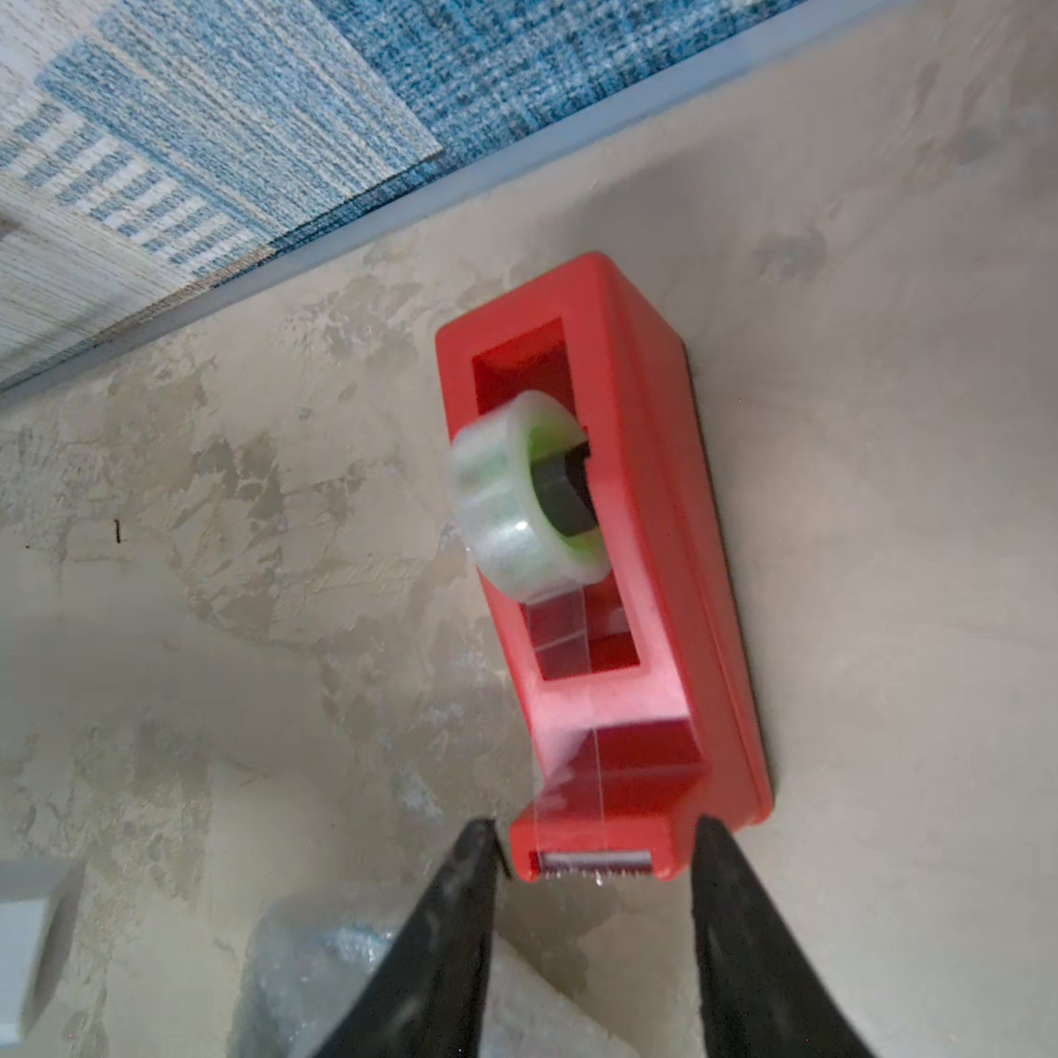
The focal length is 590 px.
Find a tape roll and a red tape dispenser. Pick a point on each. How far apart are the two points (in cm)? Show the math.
Tape roll: at (529, 498), depth ≈ 14.3 cm
Red tape dispenser: at (620, 569), depth ≈ 15.0 cm
Gap in the image plane ≈ 2.8 cm
Depth gap = 15.0 − 14.3 = 0.7 cm
Straight-line distance = √(gap in the image plane² + depth gap²) = √(2.8² + 0.7²) = 2.9 cm
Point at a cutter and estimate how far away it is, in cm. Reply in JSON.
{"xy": [595, 860], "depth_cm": 13.9}
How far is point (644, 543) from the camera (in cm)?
14.8
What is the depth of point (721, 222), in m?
0.212
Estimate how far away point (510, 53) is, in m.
0.247
